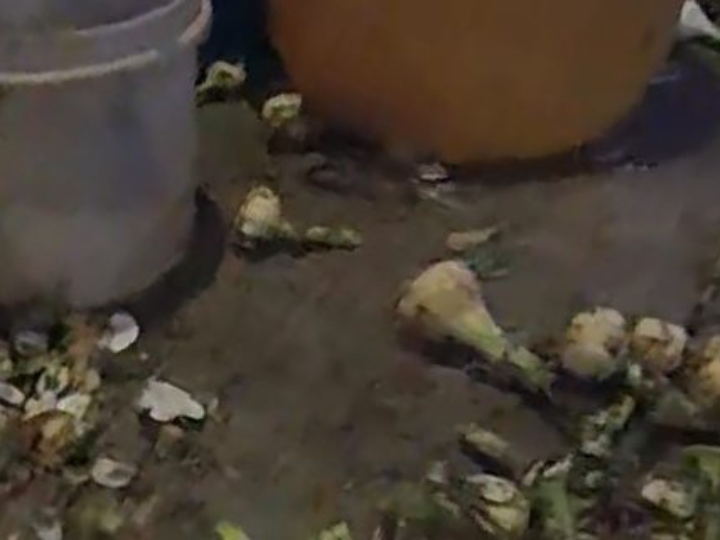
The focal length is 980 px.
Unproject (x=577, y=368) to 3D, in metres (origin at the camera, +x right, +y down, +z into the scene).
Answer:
(0.154, 0.070, 0.702)

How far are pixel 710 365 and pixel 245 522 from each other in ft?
1.069

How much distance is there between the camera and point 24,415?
0.673m

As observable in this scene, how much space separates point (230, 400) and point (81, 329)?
14.2 cm

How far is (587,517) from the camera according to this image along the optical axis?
1.818ft

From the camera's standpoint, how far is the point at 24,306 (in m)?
0.761

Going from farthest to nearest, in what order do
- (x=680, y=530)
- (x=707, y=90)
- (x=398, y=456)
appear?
(x=707, y=90), (x=398, y=456), (x=680, y=530)

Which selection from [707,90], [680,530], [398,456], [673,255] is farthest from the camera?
[673,255]

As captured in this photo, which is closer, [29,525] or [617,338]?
[29,525]

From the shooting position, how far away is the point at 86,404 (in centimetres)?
68.4

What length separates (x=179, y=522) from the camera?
619mm

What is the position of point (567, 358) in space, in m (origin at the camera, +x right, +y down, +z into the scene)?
(0.148, 0.063, 0.705)

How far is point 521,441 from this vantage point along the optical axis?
0.665 metres

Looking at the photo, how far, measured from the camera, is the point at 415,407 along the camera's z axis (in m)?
0.697

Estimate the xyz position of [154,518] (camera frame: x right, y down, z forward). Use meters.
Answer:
(-0.130, 0.157, 0.618)

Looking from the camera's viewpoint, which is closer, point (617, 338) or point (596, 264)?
point (617, 338)

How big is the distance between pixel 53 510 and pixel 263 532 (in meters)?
0.128

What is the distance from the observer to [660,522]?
53.9 cm

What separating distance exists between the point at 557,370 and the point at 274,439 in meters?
0.208

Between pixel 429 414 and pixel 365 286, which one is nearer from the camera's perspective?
pixel 429 414

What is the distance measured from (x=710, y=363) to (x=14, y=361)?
48.9 centimetres

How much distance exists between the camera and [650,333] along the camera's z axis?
2.291 feet

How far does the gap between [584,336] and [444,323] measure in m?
0.100
